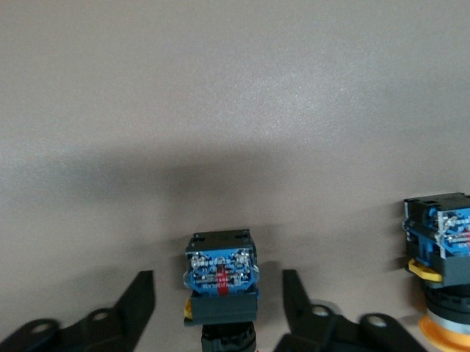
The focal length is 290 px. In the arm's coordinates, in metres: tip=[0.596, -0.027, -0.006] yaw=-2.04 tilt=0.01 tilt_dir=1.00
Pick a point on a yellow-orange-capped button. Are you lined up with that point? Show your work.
Yellow-orange-capped button: at (440, 257)
Spot straight below the gripper: (217, 280)
Gap right in the picture ≈ 0.112 m
Gap up in the picture ≈ 0.021 m
Picture right, in the arm's axes = (cos(yaw), sin(yaw)) = (cos(-2.04), sin(-2.04)) = (-0.452, -0.892)
Picture up, in the arm's axes = (-sin(yaw), cos(yaw)) = (0.892, -0.452)
Move = gap right · picture right + gap up · picture up = 0.112 · (-0.452, -0.892) + 0.021 · (0.892, -0.452) = (-0.032, -0.109) m
New position = tip + move = (0.596, -0.027) + (-0.032, -0.109) = (0.564, -0.136) m
Distance to move = √((-0.032)² + (-0.109)²) = 0.114 m
Lined up (within 0.02 m)? 0.114 ≥ 0.02, so no
